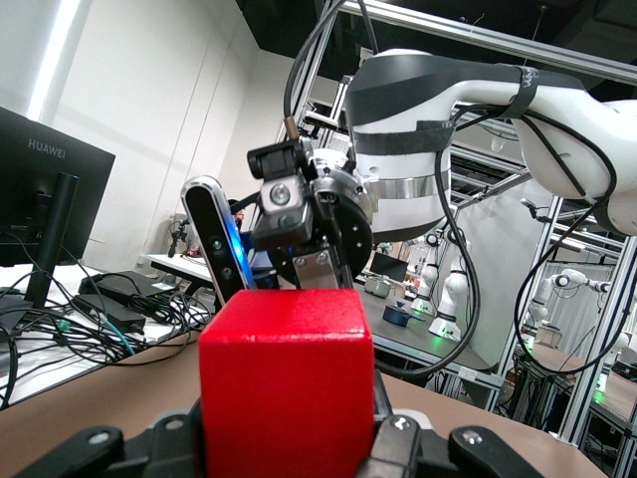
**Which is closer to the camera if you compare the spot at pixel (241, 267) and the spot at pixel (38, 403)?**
Pretty sure it's the spot at pixel (241, 267).

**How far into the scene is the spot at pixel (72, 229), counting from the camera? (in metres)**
It's roughly 0.978 m from the lens.

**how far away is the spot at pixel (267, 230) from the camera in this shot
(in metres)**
It's 0.196 m away.

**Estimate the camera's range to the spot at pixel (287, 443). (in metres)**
Maybe 0.113 m.

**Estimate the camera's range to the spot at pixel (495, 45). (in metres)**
I'd estimate 1.147 m.

